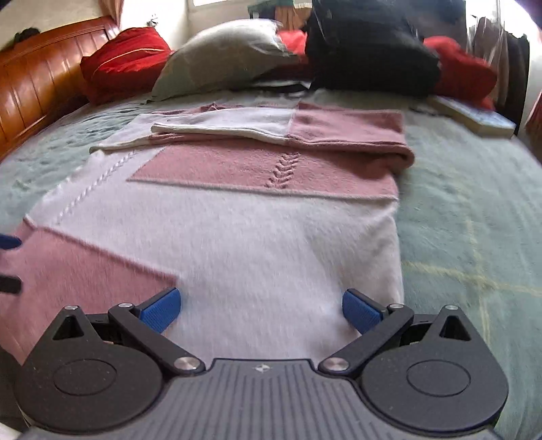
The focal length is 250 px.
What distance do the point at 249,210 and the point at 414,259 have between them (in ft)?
0.44

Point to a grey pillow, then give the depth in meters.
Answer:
(220, 61), 0.575 meters

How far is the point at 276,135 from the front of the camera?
0.28 m

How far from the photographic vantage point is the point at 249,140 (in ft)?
0.98

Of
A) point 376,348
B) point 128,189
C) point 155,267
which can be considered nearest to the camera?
point 376,348

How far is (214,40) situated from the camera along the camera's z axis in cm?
59.4

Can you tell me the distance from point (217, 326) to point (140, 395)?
0.314 ft

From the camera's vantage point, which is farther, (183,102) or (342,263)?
(183,102)

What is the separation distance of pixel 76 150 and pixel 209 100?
32.7 cm

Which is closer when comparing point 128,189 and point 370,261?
point 370,261

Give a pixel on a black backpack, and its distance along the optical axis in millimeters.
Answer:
(369, 50), 410 millimeters

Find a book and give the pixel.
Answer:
(474, 116)

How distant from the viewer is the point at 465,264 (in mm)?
151

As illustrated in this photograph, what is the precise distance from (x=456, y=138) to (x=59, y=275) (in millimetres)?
588

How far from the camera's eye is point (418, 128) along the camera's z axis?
1.118ft

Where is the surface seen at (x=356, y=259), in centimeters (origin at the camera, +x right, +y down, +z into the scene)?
(6.3, 1.8, 15.9)

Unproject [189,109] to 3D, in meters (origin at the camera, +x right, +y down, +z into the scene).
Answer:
(-0.147, -0.252, 0.456)

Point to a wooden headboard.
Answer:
(37, 78)

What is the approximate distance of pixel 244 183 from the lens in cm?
23.4

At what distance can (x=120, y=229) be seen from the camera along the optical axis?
201mm

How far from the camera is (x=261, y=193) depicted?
221 millimetres
